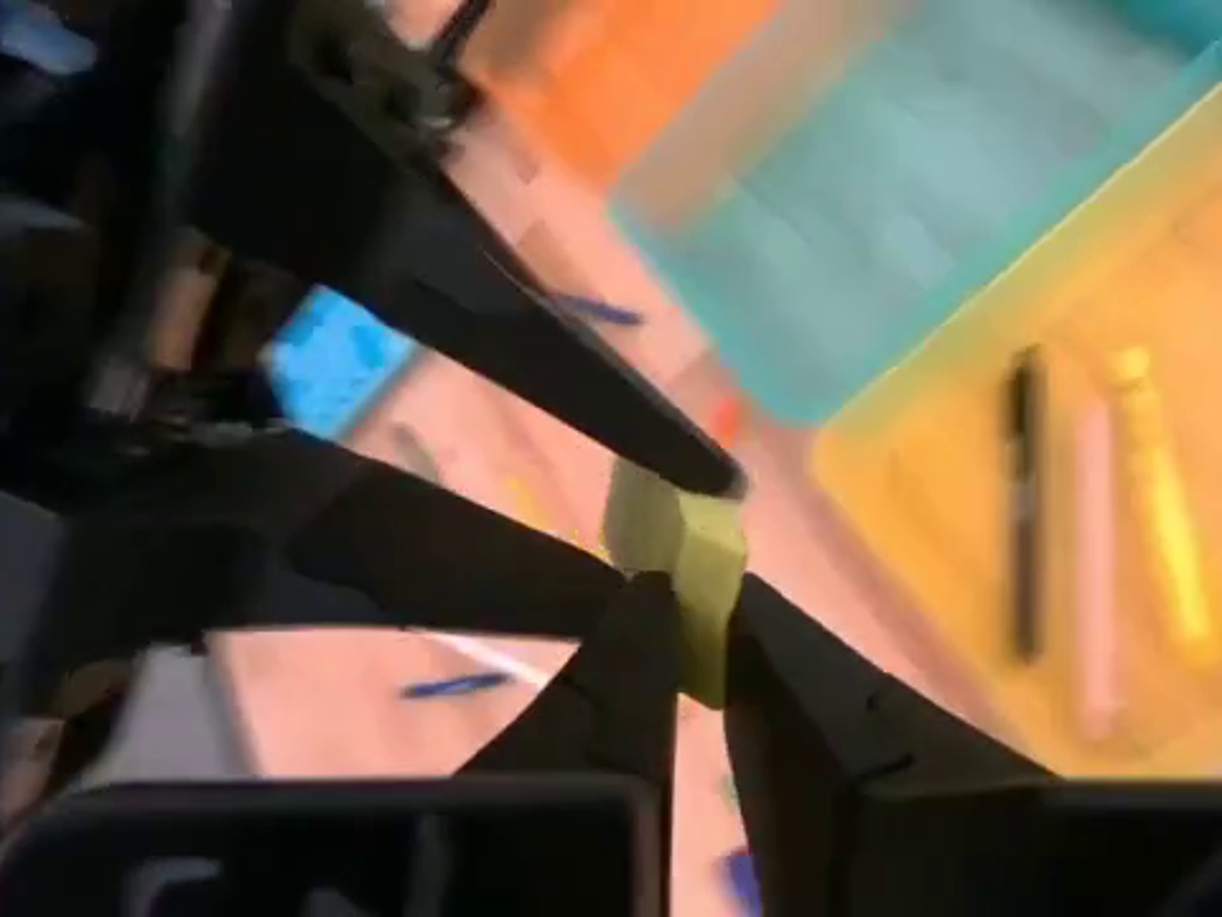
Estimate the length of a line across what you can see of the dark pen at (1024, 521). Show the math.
Real span ~ 14.1 cm
Opposite edges: (1024, 352), (1024, 661)
Span in the image = 661 - 352 = 309 px
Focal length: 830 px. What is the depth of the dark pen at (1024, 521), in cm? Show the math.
Depth = focal length * real span / span in the image = 830 * 14.1 / 309 = 37.9 cm
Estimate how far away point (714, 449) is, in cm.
11.3
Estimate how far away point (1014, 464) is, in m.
0.383
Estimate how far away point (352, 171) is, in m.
0.097
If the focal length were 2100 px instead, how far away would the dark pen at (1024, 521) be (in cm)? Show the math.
Depth = focal length * real span / span in the image = 2100 * 14.1 / 309 = 95.8 cm
